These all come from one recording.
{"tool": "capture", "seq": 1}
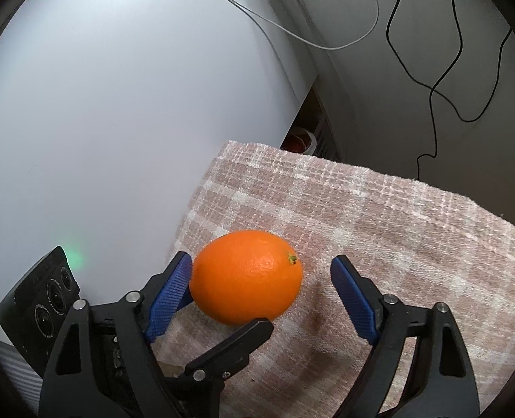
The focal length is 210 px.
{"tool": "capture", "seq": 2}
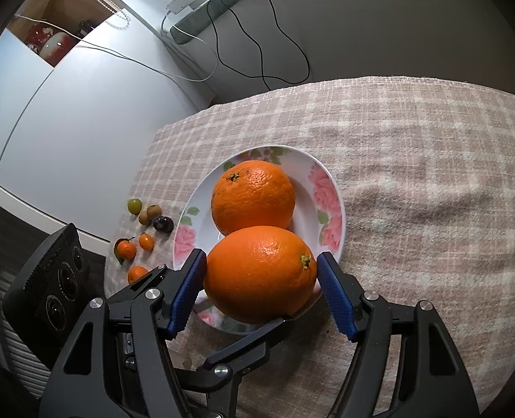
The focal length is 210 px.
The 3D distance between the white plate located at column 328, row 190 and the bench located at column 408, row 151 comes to 10 centimetres.
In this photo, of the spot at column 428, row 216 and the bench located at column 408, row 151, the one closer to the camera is the spot at column 428, row 216.
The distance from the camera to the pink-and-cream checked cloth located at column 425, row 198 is 13 centimetres.
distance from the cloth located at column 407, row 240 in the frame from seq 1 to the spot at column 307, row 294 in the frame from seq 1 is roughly 8 centimetres
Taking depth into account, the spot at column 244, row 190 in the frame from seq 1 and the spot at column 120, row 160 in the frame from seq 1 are 13 centimetres apart.
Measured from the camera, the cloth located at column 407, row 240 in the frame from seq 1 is 11 centimetres away.
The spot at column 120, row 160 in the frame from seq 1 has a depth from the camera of 17 centimetres.
